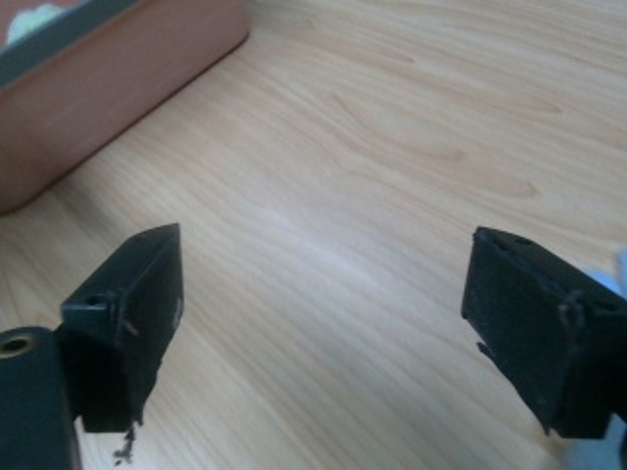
Can you tell how far the spot at pixel (541, 384) is from the camera?
7.8 cm
The spot at pixel (304, 408) vs the spot at pixel (224, 130): is the first one farther from the camera? (yes/no)
no
Of the spot at pixel (257, 157) and the spot at pixel (259, 81), which is a longer way from the camera?
the spot at pixel (259, 81)
